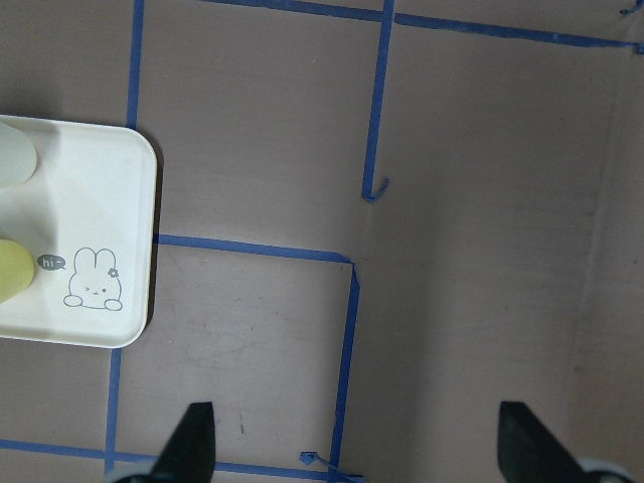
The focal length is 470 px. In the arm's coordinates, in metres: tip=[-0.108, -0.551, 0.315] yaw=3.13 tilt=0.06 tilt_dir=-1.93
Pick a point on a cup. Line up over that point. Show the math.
Cup: at (16, 262)
Spot straight below the gripper: (333, 280)
Offset right in the image ~ -0.302 m
Offset up in the image ~ 0.029 m
Image right, in the arm's axes = (cos(yaw), sin(yaw)) = (cos(3.13), sin(3.13)) = (-1.000, 0.012)
Image up, in the arm's axes = (-sin(yaw), cos(yaw)) = (-0.012, -1.000)
Move = offset right * image right + offset up * image up = -0.302 * (-1.000, 0.012) + 0.029 * (-0.012, -1.000) = (0.302, -0.033) m
Target = tip + move = (-0.108, -0.551) + (0.302, -0.033) = (0.194, -0.584) m
Distance to move = sqrt(0.302**2 + (-0.033)**2) = 0.304 m
Lined up to begin with (within 0.02 m)? 0.304 >= 0.02, so no
